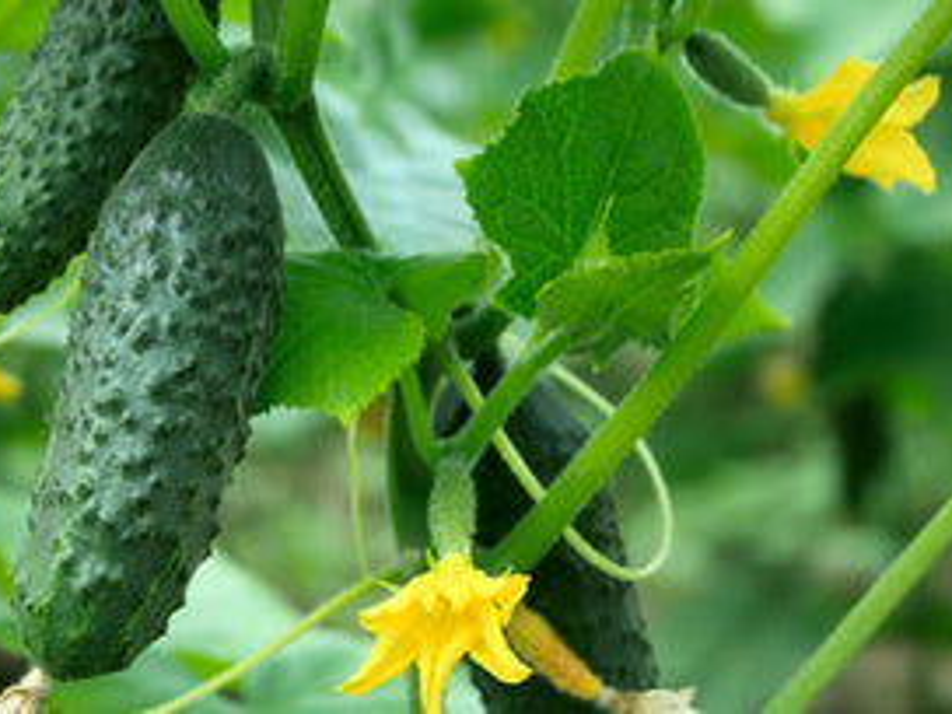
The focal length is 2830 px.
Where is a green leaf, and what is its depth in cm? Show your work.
Location: (589, 173)
Edge pixels: (498, 243), (680, 99)
Size in pixels = √((680 - 498)² + (243 - 99)²) = 232 px
Physical size ≈ 4.4 cm
Distance from the camera = focal length · physical size / size in pixels = 2830 · 4.4 / 232 = 53.7 cm
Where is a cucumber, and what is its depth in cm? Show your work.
Location: (148, 397)
Edge pixels: (71, 677), (225, 124)
Size in pixels = √((225 - 71)² + (677 - 124)²) = 574 px
Physical size ≈ 10.4 cm
Distance from the camera = focal length · physical size / size in pixels = 2830 · 10.4 / 574 = 51.3 cm
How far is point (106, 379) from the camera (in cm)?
51.0
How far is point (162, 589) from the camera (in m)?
0.508
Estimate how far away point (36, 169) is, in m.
0.542
